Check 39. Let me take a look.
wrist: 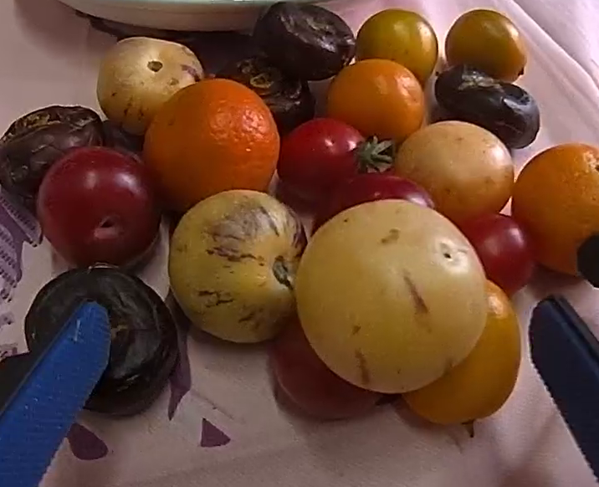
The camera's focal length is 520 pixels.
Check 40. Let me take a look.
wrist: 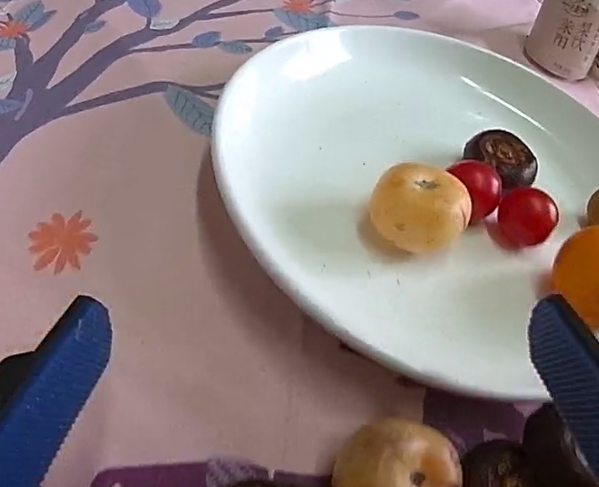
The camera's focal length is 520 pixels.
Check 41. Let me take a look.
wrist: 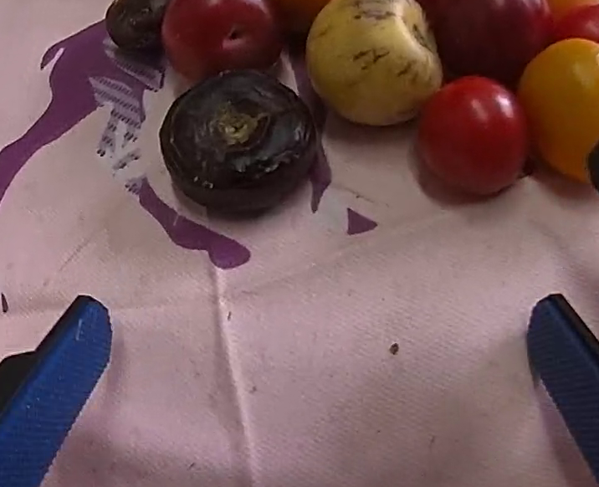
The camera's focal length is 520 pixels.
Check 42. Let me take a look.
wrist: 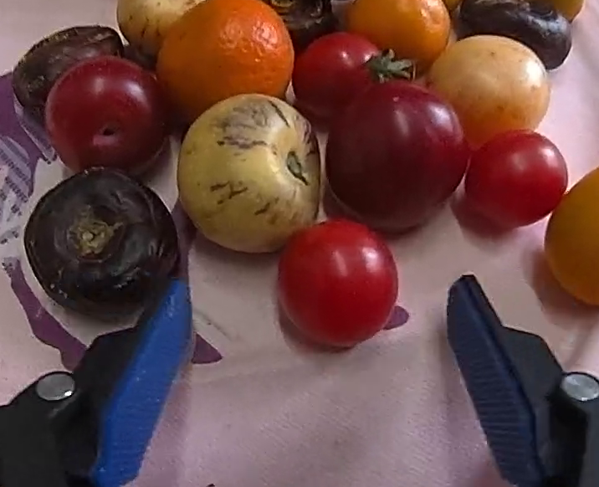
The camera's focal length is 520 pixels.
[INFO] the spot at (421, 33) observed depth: 15.9 cm
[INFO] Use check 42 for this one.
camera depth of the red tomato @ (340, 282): 11.6 cm
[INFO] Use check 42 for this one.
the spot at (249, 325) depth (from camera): 13.6 cm
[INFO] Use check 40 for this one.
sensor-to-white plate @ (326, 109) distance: 28.1 cm
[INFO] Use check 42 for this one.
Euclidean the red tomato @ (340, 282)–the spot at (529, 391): 5.0 cm
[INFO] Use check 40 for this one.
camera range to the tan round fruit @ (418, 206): 20.6 cm
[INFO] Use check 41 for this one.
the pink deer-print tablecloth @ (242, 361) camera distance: 12.2 cm
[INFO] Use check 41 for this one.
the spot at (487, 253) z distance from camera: 12.7 cm
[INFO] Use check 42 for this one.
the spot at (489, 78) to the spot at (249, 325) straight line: 10.1 cm
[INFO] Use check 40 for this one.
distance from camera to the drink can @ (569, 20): 35.5 cm
